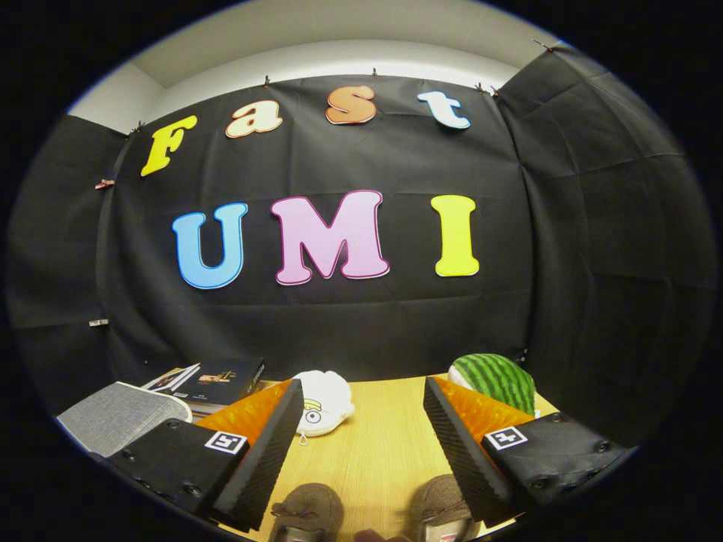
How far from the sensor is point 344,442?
356 mm

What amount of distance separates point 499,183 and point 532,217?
0.668 ft

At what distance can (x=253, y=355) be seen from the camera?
73.4 cm

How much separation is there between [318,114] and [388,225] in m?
0.562

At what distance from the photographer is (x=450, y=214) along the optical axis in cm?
76.5

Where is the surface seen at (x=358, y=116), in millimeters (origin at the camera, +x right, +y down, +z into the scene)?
(-15, -662, 748)

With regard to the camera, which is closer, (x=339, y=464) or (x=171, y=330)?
(x=339, y=464)

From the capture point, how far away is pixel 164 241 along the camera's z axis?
71.4cm

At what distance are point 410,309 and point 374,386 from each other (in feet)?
0.990

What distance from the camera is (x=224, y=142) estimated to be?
0.722 m

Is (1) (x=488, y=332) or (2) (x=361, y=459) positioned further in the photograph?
(1) (x=488, y=332)

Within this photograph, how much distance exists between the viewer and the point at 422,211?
761 millimetres

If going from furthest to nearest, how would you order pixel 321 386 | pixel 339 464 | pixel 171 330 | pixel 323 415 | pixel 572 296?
pixel 171 330 > pixel 572 296 > pixel 321 386 > pixel 323 415 > pixel 339 464

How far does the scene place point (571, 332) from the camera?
0.596 metres

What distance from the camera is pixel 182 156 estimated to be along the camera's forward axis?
0.709 meters

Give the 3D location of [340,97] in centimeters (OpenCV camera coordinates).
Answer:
(-8.8, -79.4, 74.3)

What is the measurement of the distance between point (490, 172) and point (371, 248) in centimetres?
57.2
